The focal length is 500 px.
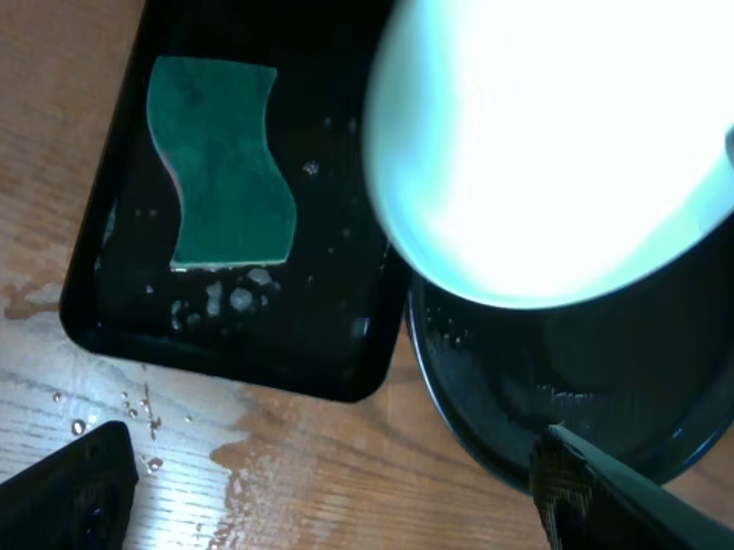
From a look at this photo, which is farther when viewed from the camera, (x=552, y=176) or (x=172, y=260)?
(x=172, y=260)

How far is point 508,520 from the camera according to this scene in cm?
39.8

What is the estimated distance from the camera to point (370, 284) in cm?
33.9

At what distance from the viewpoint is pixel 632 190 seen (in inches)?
8.95

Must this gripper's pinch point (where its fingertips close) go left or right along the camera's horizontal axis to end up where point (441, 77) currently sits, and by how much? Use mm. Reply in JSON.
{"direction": "right", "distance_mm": 32}

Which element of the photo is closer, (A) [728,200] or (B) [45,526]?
(B) [45,526]

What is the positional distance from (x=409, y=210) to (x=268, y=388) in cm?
18.9

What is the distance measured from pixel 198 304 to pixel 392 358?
13.6 centimetres

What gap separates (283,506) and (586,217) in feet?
0.854

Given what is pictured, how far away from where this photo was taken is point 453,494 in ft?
1.242

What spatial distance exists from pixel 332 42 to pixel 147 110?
0.129m

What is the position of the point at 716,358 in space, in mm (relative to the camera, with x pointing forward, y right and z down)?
(460, 310, 74)

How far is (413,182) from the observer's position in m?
0.179

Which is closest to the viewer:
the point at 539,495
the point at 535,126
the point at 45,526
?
the point at 45,526

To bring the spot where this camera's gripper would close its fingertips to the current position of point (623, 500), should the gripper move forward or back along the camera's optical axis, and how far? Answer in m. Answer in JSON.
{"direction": "back", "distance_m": 0.025}

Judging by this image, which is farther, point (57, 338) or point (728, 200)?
point (57, 338)

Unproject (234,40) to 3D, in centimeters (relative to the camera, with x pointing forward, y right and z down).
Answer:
(29.9, -8.2, -14.4)

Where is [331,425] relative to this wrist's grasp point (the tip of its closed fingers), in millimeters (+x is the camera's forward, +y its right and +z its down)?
(245, -18, 70)

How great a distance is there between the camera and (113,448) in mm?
86

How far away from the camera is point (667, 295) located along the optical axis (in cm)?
43.6

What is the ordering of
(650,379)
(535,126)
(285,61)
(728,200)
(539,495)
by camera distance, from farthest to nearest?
(650,379)
(285,61)
(728,200)
(535,126)
(539,495)

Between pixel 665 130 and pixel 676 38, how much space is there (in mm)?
37

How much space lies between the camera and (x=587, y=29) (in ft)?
0.605

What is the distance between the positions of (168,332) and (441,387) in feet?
0.627

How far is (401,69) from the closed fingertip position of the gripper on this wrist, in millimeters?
123

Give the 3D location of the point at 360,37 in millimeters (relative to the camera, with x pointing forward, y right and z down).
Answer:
(327, -5, -157)

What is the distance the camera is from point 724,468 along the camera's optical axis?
0.479 meters
